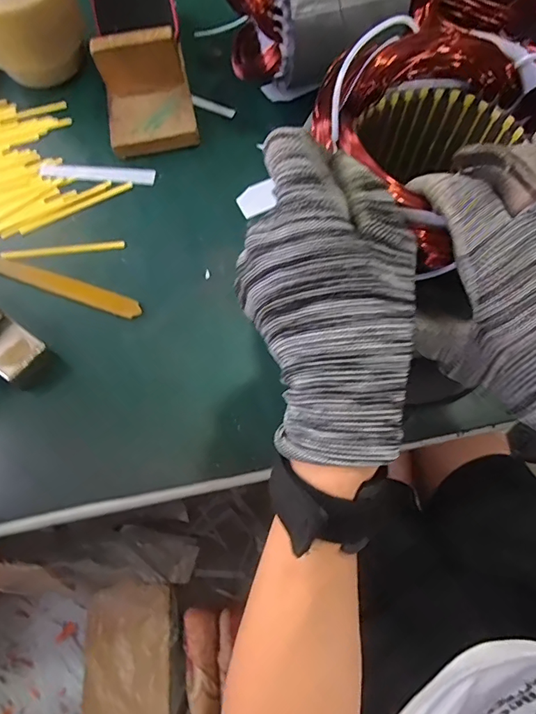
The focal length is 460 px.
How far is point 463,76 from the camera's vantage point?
0.865 ft

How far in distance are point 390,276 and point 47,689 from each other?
34.70 inches

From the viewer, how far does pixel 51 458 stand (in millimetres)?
353

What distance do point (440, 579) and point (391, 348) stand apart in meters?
0.333

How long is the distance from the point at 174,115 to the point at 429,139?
25.1 cm

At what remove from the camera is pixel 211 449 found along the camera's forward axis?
351 mm

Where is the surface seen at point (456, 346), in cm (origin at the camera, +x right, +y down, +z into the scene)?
(8.9, -0.5, 21.9)

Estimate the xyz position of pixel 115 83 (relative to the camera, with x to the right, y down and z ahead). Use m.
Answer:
(-0.144, -0.258, 0.434)

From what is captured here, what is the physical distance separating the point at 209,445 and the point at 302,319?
0.195 metres

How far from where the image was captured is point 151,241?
40.9 centimetres

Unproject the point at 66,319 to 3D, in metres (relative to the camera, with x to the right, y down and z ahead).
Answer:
(-0.168, -0.031, 0.385)

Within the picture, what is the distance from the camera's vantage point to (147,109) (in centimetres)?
44.2

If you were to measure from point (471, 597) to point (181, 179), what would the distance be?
46.8cm

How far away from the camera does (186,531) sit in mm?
998

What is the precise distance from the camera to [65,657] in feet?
2.490

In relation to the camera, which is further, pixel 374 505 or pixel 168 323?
pixel 374 505

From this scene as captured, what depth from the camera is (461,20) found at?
18.81 inches

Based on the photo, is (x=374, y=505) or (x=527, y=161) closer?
(x=527, y=161)

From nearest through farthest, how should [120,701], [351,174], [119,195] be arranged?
[351,174] → [119,195] → [120,701]

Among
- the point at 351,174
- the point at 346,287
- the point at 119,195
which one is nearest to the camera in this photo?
the point at 346,287

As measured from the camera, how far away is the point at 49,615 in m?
0.786

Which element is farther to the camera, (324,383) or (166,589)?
(166,589)

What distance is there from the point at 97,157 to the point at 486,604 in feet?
1.806
